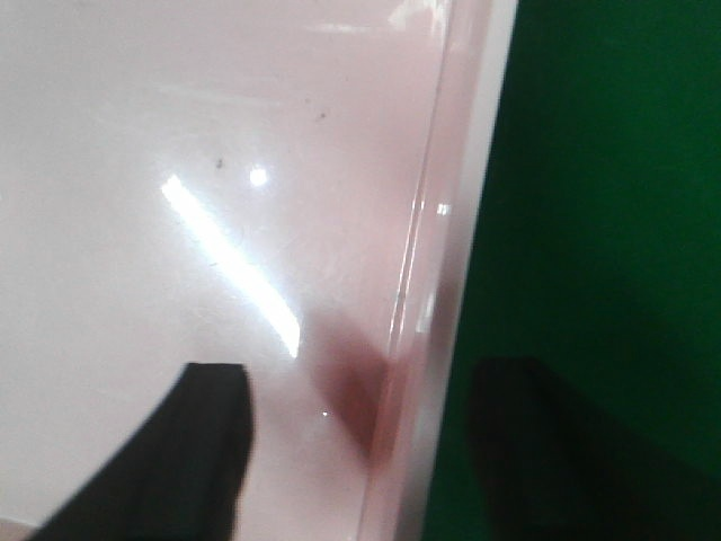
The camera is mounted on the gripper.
Who's closer to the camera, the surface at (157,19) or the surface at (126,516)? The surface at (126,516)
Tell me if the surface at (263,281) is nearer to the camera than 44 centimetres. Return a boolean. True
Which object lies further away from the lens, the surface at (227,519) or the surface at (347,495)? The surface at (347,495)
Could you estimate how far the surface at (21,360) is from the camera (centimeters)? A rough figure will do. 21 centimetres
camera to the surface at (699,134) distance pls
In centimeters, please. A rough figure will do. 22 centimetres
